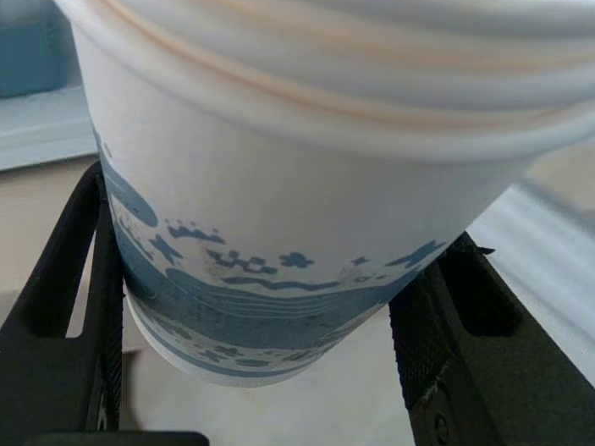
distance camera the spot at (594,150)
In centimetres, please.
Roughly 50.6 cm.
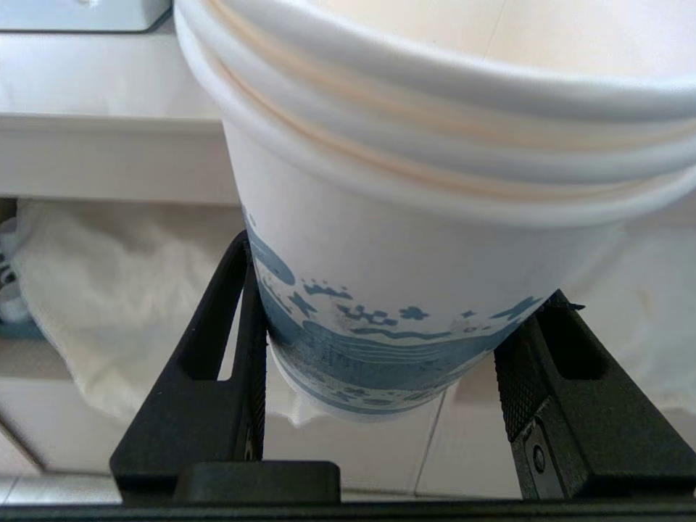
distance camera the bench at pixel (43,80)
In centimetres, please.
Roughly 51.2 cm.
